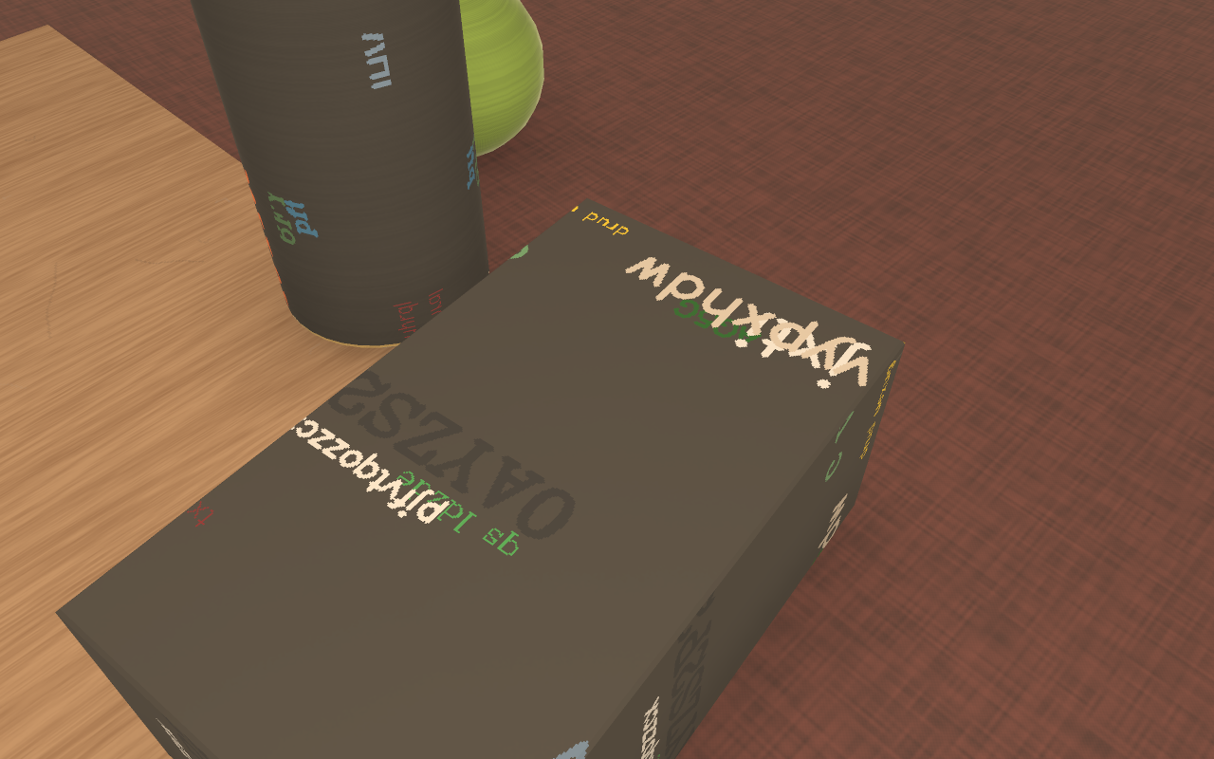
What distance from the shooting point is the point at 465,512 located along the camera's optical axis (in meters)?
0.183

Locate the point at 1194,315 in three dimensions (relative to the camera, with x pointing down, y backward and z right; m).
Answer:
(-0.021, -0.316, 0.191)

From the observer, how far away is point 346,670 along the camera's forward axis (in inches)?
6.33

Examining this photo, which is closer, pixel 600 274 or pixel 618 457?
pixel 618 457

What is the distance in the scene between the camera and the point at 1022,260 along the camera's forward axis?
335mm

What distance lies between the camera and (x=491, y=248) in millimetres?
339

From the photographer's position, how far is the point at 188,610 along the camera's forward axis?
0.168 meters

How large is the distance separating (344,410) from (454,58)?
0.105 metres

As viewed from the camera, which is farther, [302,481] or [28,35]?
[28,35]

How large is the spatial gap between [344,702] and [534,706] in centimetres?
3.1

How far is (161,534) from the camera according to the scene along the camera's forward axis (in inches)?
7.05

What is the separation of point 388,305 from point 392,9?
0.088 meters

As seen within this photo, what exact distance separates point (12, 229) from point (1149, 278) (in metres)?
0.394

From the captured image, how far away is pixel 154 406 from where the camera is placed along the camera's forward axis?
28.4 cm

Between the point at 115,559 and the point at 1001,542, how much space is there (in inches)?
9.04

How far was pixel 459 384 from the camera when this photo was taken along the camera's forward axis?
0.674ft

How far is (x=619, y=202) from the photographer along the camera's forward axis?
0.357m

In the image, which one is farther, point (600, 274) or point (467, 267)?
point (467, 267)

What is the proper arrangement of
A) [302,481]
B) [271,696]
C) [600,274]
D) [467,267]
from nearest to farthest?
[271,696]
[302,481]
[600,274]
[467,267]

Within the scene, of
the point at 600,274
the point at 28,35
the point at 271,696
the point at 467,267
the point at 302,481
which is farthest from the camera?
the point at 28,35

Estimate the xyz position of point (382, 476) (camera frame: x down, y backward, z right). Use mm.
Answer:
(19, -188, -44)

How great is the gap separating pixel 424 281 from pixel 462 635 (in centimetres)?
14.2

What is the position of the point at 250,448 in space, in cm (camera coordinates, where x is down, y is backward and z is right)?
(1.9, -27.4, -10.0)
